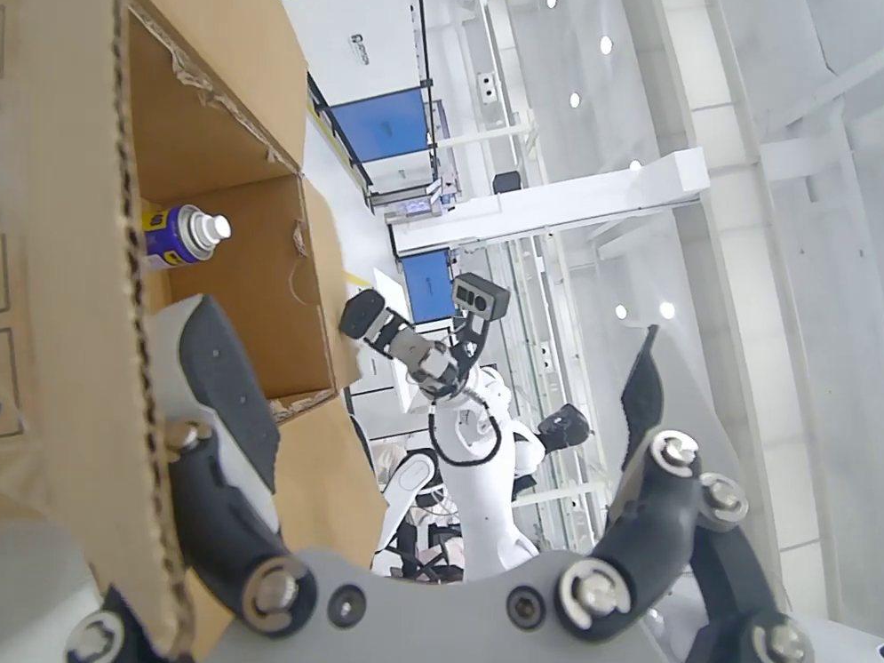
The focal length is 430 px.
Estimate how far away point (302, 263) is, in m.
0.440
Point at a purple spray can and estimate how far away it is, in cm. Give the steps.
Pixel: (187, 233)
Edges: (183, 204), (192, 264)
Size in the image = √((192 − 183)² + (264 − 204)²) = 61 px
True size ≈ 4.7 cm
Distance from the camera = focal length × true size ÷ size in the image = 430 × 4.7 ÷ 61 = 33.1 cm
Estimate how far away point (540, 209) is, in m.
5.726
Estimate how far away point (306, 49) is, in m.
3.221
